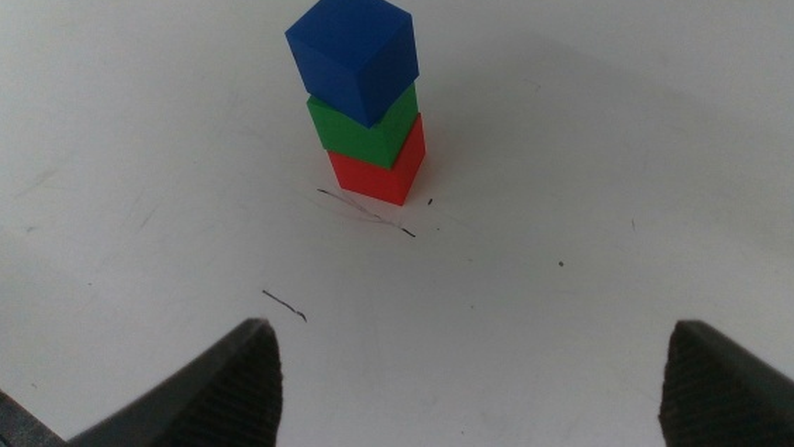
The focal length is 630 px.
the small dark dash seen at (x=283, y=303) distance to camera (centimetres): 43.3
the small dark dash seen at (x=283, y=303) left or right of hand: left
